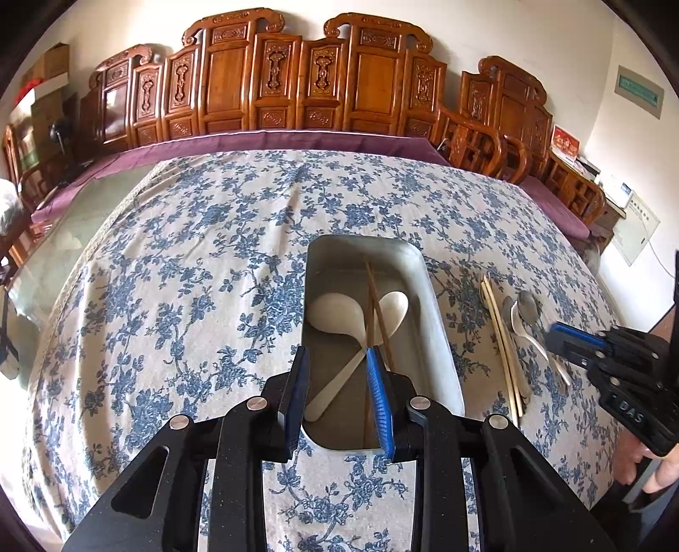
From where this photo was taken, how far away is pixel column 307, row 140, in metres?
0.911 metres.
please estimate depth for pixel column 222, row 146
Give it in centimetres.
85.0 centimetres.
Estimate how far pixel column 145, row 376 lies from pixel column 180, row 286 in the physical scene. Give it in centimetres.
11.9 centimetres.
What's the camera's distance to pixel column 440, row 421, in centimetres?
7.0 centimetres.
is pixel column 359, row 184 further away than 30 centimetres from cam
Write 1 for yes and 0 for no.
1
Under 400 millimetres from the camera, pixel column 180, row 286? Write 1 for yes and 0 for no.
1
